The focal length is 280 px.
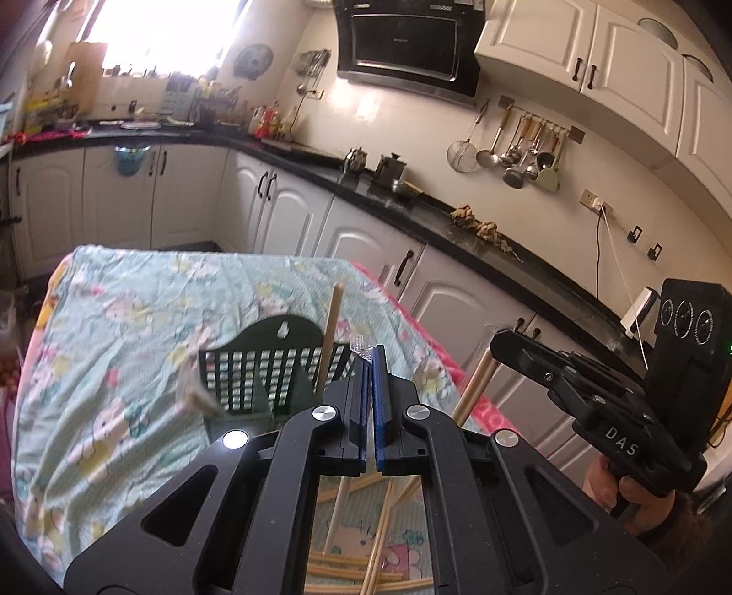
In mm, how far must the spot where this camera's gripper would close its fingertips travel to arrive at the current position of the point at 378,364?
27

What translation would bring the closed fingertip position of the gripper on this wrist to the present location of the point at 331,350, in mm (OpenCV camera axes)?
(-37, 30, 177)

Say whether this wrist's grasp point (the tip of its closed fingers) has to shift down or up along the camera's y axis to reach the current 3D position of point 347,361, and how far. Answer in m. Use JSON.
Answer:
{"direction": "down", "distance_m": 0.049}

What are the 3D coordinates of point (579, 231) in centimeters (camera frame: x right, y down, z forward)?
(95.6, -26.8, 96.9)

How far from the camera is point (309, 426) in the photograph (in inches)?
2.77

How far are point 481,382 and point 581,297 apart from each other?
4.022ft

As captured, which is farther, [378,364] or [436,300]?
[436,300]

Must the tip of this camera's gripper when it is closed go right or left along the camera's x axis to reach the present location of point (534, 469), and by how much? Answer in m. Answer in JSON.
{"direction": "right", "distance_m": 0.042}

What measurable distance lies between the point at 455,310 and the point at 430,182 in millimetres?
777

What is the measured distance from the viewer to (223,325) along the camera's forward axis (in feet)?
1.395

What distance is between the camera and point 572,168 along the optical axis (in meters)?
0.917

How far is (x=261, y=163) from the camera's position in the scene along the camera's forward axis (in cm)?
117.1

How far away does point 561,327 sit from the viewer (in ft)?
2.081

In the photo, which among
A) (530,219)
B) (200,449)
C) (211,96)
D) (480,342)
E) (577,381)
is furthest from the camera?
(211,96)

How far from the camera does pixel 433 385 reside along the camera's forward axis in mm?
491

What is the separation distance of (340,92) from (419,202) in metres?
0.988

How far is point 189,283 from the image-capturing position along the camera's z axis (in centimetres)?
47.2

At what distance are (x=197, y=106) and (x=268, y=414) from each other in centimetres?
197.3

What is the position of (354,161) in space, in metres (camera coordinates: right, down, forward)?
(-0.053, -0.625, 1.261)

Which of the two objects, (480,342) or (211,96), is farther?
(211,96)

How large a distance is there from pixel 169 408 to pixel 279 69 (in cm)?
229.4

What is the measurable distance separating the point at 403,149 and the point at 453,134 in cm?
28.1

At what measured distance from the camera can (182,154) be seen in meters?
1.081

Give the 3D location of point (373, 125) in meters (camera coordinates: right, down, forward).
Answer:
(0.047, -0.947, 1.410)

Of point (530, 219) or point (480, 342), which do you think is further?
point (530, 219)

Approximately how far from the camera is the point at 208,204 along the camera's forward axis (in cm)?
139.1

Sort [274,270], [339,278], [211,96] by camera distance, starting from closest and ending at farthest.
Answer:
[274,270] → [339,278] → [211,96]
